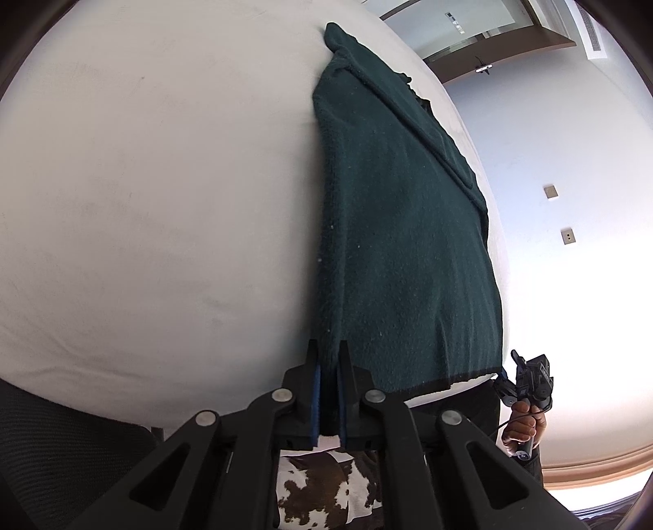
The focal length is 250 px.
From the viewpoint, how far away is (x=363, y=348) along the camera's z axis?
12.8 centimetres

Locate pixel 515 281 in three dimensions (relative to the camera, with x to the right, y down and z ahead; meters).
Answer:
(1.085, -0.008, 1.159)

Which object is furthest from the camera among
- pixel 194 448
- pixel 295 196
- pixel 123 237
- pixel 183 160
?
pixel 295 196

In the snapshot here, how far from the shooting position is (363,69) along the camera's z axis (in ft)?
0.69

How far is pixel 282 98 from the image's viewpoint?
14.0 cm

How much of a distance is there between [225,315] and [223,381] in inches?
1.07

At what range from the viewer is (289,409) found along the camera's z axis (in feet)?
0.24

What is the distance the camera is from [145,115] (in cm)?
7.7

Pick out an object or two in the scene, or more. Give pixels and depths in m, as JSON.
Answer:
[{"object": "dark green knitted garment", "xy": [408, 245], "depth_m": 0.178}, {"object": "white bed", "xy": [163, 204], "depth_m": 0.082}]

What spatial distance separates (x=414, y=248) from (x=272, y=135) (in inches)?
5.11

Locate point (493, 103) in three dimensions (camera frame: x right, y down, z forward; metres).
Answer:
(1.323, -1.437, 1.275)

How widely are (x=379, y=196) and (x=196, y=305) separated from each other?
137 mm

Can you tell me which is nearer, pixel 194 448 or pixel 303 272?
pixel 194 448

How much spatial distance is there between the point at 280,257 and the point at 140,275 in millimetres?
65

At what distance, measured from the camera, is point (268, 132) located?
127mm

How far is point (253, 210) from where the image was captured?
0.11m

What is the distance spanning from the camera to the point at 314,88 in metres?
0.17
